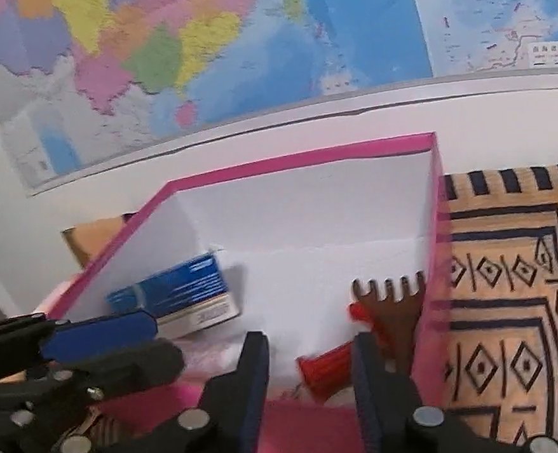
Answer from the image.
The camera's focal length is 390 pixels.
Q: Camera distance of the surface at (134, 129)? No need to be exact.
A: approx. 48 centimeters
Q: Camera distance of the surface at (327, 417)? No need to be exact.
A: approx. 14 centimeters
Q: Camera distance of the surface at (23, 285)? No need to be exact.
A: approx. 106 centimeters
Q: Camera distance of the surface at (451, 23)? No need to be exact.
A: approx. 27 centimeters
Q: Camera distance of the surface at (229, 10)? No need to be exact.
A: approx. 34 centimeters
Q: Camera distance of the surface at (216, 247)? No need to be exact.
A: approx. 46 centimeters
